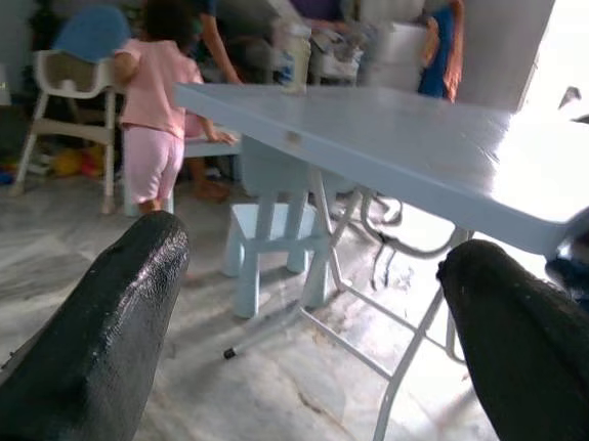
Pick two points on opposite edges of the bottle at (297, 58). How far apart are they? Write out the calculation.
Physical size ≈ 5.9 cm
Opposite edges: (282, 58), (309, 59)
Size in pixels = √((309 − 282)² + (59 − 58)²) = 27 px
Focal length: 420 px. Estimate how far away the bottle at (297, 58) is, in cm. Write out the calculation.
Depth = focal length × physical size / size in pixels = 420 × 5.9 / 27 = 91.8 cm
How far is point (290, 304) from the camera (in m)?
1.45
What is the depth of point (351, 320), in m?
1.40
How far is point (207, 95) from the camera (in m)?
0.79
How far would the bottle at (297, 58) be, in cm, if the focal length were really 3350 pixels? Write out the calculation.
Depth = focal length × physical size / size in pixels = 3350 × 5.9 / 27 = 732.0 cm
